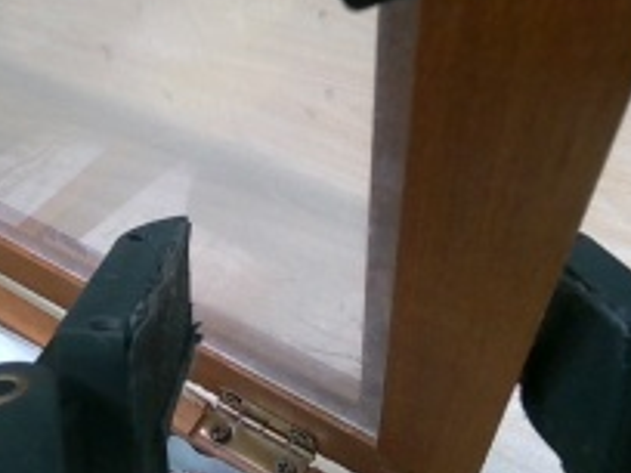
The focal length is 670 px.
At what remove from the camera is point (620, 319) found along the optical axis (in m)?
0.074

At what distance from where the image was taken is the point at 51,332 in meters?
0.157

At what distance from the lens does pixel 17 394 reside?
6.5 cm

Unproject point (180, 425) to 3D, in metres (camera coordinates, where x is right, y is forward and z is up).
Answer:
(-0.029, 0.142, -0.040)

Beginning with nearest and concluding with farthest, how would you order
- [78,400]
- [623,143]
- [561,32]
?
[561,32] < [78,400] < [623,143]

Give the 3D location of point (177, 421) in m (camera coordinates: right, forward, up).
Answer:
(-0.029, 0.143, -0.040)

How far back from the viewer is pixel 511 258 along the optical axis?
0.068m

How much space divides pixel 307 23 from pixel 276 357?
0.079 metres

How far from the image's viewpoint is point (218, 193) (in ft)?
0.299

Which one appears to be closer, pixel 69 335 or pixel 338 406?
pixel 69 335

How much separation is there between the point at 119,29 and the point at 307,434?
3.59 inches

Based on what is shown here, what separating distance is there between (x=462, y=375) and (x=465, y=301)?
0.045ft

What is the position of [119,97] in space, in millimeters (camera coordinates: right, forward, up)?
(-26, 87, 18)

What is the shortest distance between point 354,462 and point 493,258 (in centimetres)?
7.7

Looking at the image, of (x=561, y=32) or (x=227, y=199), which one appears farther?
(x=227, y=199)

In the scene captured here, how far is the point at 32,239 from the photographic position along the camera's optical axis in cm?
15.8

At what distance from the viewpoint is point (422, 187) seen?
2.58 inches

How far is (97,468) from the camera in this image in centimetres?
7.4

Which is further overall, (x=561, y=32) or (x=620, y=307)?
(x=620, y=307)

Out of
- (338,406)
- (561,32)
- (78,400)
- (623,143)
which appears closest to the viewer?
(561,32)

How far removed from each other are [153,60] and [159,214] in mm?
34

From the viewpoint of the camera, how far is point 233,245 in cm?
9.8

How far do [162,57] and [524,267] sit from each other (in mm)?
46
